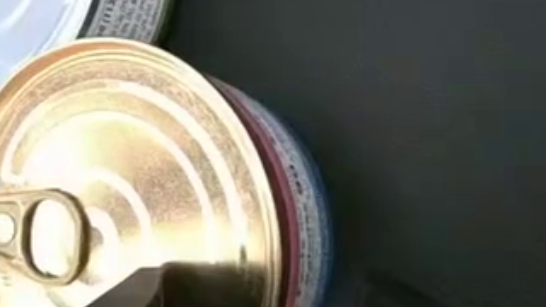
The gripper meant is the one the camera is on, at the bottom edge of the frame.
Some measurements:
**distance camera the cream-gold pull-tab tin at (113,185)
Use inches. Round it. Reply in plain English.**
4 in from the camera.

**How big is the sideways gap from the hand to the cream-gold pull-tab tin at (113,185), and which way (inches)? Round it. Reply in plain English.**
1 in left, roughly.

